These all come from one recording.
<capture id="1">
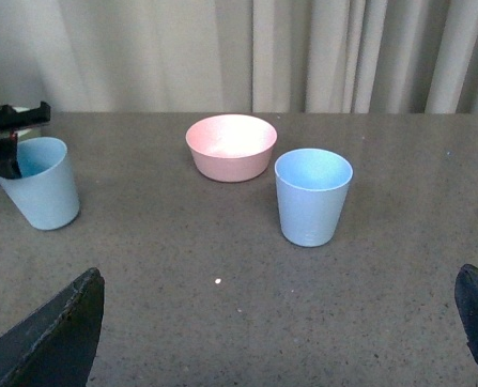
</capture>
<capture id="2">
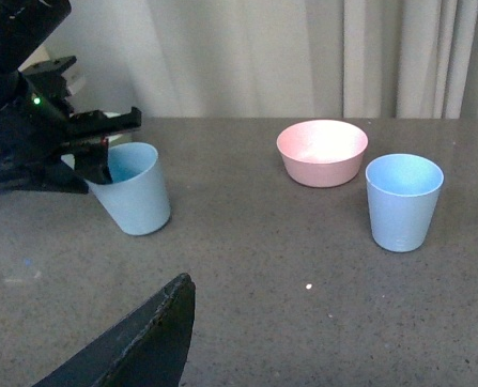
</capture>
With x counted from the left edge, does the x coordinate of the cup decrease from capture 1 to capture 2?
no
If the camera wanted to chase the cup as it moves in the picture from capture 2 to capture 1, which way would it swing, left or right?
left
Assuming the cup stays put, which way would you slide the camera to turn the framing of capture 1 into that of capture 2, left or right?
left
